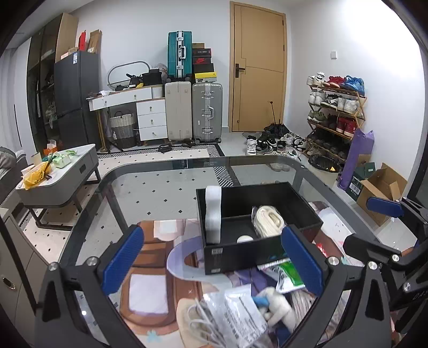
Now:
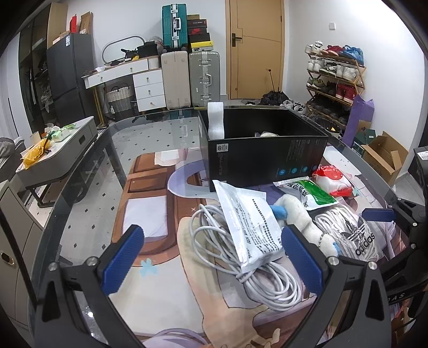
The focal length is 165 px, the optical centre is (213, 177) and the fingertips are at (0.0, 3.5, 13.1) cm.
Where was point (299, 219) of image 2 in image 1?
[280, 310]
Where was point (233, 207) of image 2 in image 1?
[222, 312]
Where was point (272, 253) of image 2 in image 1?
[256, 339]
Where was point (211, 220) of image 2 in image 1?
[205, 316]
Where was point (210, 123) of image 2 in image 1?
[208, 209]
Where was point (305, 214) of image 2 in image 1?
[285, 305]
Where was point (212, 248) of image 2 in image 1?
[205, 328]
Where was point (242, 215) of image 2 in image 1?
[231, 316]
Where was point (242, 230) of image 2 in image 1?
[231, 330]
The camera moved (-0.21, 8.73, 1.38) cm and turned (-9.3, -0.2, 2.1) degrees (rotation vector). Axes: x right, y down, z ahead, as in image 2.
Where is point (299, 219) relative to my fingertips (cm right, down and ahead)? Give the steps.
Same point in image 1: (280, 310)
Lens distortion: too large to triangulate
Depth by eye: about 13.6 cm
Right of the camera: about 8.1 cm
Down from the camera: about 3.9 cm
From the fingertips = (right, down, depth) - fingertips = (8.1, 3.9, 13.6) - (0.0, 3.5, 13.1) = (8.1, 0.4, 0.5) cm
Is that point where the fingertips would close? no
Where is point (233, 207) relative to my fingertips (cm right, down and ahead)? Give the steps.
Same point in image 1: (222, 312)
Lens distortion: too large to triangulate
Depth by eye: about 13.6 cm
Right of the camera = (x - centre x) * depth / focal length = (233 - 213) * 13.6 / 165 = 1.6 cm
Down from the camera = (y - centre y) * depth / focal length = (207 - 177) * 13.6 / 165 = 2.5 cm
From the fingertips = (right, down, depth) - fingertips = (1.6, 2.5, 13.6) - (0.0, 3.5, 13.1) = (1.6, -1.0, 0.5) cm
Is that point where the fingertips would close? maybe
